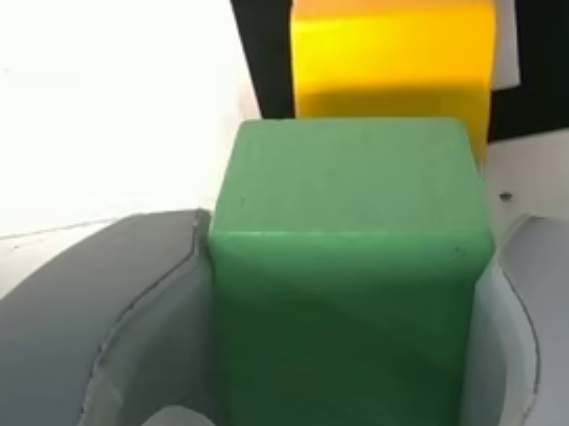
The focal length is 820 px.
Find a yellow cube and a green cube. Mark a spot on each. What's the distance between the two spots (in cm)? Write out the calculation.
Yellow cube: at (390, 32), depth ≈ 15.9 cm
Green cube: at (352, 243), depth ≈ 10.5 cm
Difference in the image plane ≈ 4.8 cm
Depth difference = 15.9 − 10.5 = 5.4 cm
Straight-line distance = √(difference in the image plane² + depth difference²) = √(4.8² + 5.4²) = 7.2 cm
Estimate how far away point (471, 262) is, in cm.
10.3
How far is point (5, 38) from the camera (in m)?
0.260
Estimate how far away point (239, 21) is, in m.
0.247
